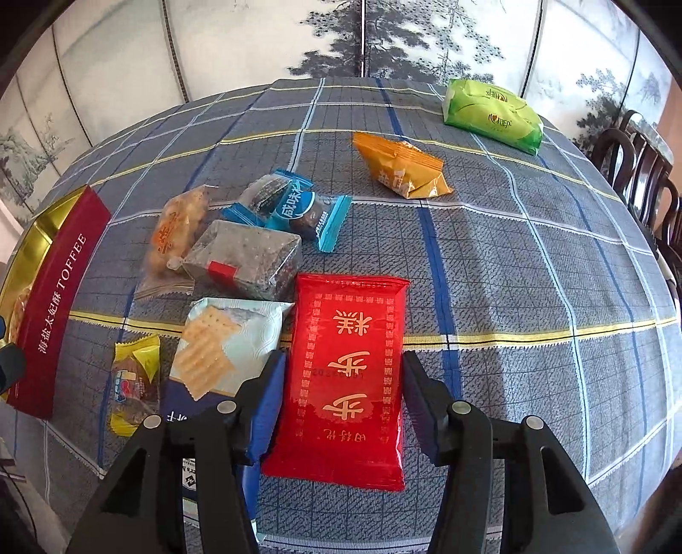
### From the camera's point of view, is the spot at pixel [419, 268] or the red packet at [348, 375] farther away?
spot at pixel [419, 268]

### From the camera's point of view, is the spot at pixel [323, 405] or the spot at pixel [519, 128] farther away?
spot at pixel [519, 128]

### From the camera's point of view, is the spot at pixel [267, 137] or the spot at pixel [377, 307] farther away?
spot at pixel [267, 137]

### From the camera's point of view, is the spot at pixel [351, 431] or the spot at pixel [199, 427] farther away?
spot at pixel [351, 431]

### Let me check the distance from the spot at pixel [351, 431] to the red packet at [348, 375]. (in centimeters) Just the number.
2.5

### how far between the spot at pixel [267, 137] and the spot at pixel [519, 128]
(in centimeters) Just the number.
30.5

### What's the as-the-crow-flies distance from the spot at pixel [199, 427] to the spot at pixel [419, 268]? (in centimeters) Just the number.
14.0

